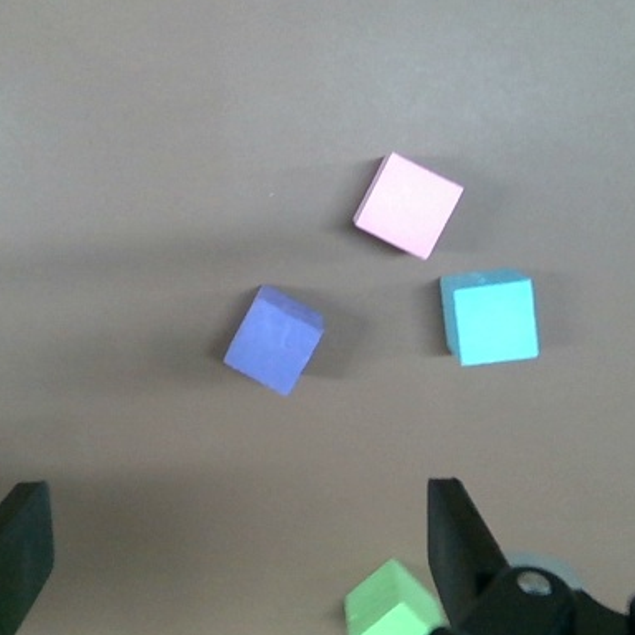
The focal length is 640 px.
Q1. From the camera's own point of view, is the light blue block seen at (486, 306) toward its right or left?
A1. right

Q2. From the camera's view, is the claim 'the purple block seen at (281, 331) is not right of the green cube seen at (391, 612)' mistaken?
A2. no

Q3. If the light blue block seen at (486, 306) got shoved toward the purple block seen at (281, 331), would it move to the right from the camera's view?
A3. no

